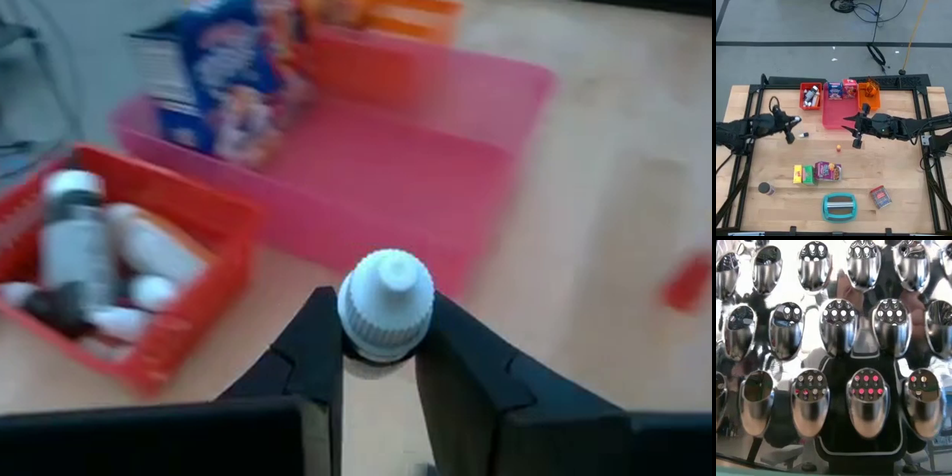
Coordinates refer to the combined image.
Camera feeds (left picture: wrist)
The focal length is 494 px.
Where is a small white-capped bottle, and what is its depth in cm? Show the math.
Pixel: (385, 304)
Edges: (350, 342), (425, 266)
Span in the image = √((425 - 350)² + (342 - 266)²) = 107 px
Real span ≈ 1.9 cm
Distance from the camera = focal length × real span / span in the image = 494 × 1.9 / 107 = 8.8 cm
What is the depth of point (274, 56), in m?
0.361
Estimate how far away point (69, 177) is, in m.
0.290
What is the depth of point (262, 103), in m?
0.351
